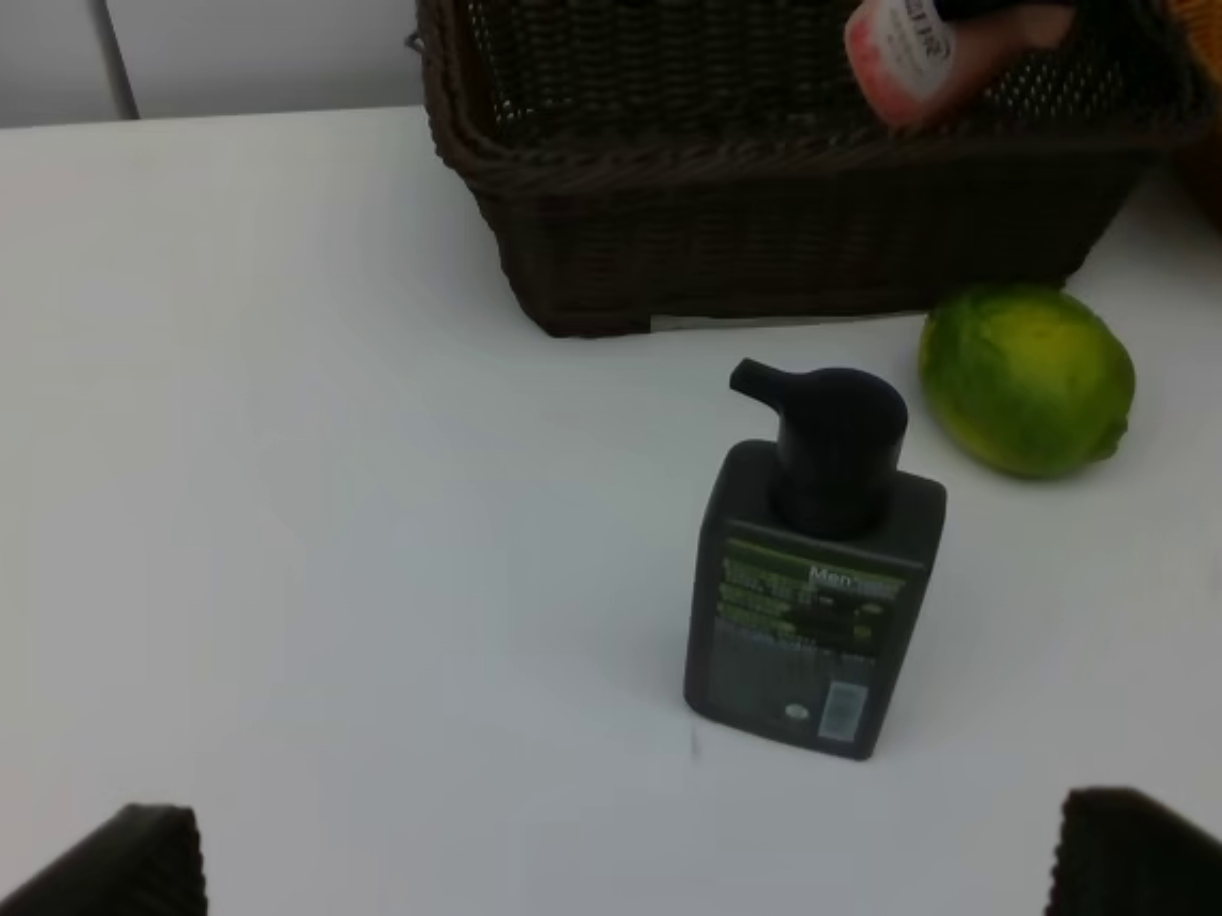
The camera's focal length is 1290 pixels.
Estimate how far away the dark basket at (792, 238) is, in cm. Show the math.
Real size ~ 26.1 cm
Edge pixels: (450, 169), (1150, 169)
Size in pixels = 1150 - 450 = 700 px
Distance from the camera = focal length * real size / size in pixels = 1290 * 26.1 / 700 = 48.1 cm
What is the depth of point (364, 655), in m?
0.44
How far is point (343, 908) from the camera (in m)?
0.38
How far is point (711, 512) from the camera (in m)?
0.36
